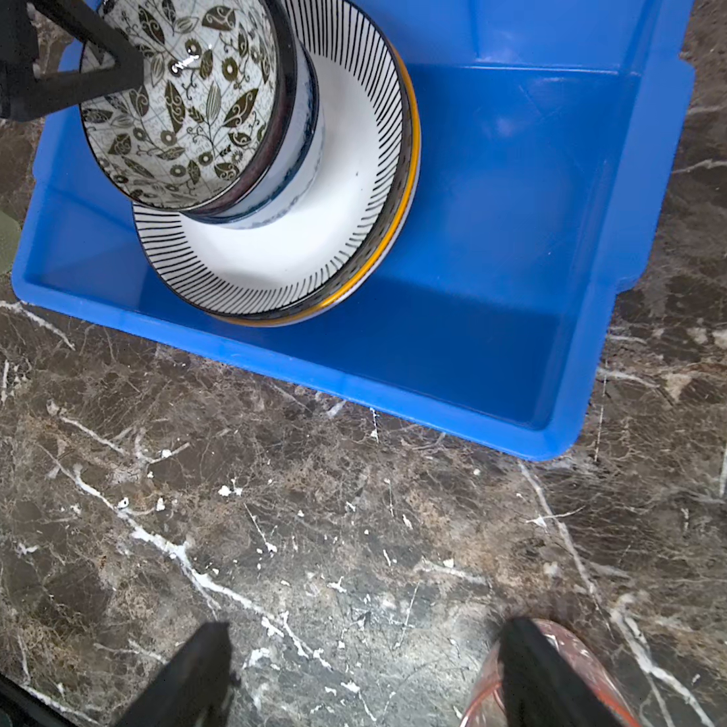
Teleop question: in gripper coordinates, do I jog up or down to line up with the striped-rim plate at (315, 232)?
up
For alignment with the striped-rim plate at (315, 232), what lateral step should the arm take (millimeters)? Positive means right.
-31
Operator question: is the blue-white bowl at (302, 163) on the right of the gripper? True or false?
False.
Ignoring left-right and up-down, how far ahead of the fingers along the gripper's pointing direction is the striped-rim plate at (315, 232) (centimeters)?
25.3
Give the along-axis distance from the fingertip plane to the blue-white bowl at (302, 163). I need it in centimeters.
22.0
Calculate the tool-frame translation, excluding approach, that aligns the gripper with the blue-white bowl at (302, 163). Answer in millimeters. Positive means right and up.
-33, 82
